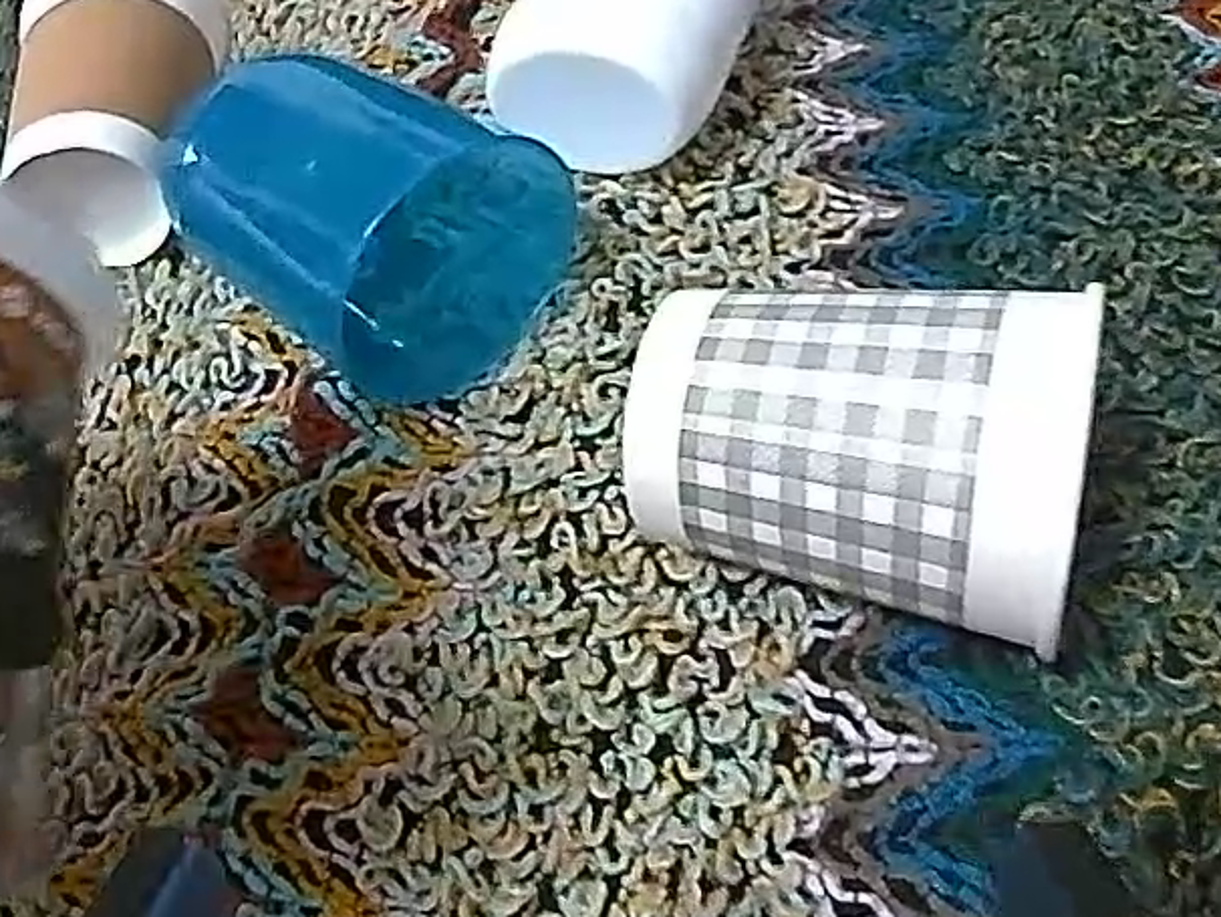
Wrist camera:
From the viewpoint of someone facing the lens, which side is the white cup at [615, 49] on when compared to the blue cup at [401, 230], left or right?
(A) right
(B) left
B

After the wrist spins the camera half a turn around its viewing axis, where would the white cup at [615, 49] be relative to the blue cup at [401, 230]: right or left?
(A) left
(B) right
A

